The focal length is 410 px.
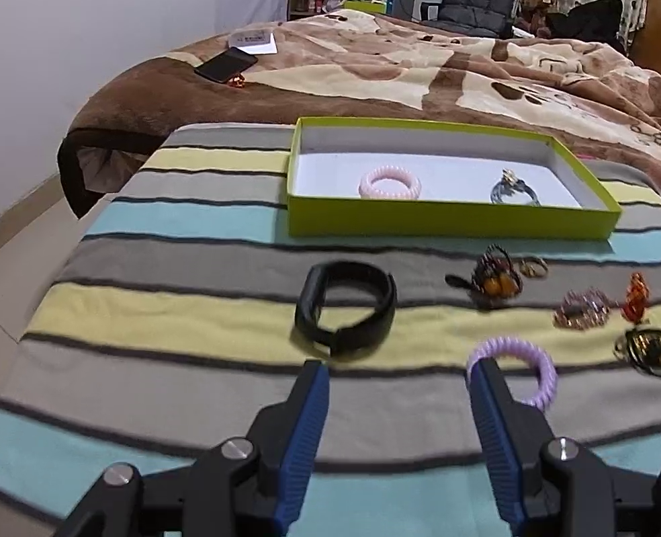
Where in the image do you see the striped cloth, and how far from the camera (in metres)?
(168,312), 0.233 metres

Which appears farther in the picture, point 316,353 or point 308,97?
point 308,97

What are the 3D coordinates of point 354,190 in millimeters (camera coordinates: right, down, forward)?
(19, -65, 341)

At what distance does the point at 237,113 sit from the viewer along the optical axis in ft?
2.101

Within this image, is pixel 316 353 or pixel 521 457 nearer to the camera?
pixel 521 457

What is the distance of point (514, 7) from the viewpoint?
192.7cm

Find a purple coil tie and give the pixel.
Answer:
(521,363)

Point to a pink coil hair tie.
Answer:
(389,184)

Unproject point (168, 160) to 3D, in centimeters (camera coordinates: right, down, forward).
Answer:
(-16.4, -10.5, 38.0)

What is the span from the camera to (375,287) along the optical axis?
0.833 feet

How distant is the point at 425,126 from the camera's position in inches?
15.37

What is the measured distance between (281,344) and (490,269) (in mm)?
133

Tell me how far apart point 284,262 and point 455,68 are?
2.732 feet

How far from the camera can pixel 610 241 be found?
0.992 feet

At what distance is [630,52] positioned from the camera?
69.62 inches

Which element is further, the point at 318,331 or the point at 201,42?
the point at 201,42

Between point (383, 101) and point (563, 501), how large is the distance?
744mm

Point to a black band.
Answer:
(346, 305)

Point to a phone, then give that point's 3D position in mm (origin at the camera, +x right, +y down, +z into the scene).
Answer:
(224, 64), at (-242, -431, 796)

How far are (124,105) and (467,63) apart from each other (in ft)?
2.707

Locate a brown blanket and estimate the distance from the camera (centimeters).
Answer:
[470,84], 82.3 centimeters

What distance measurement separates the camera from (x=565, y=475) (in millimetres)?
63

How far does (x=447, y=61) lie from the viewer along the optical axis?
3.071ft
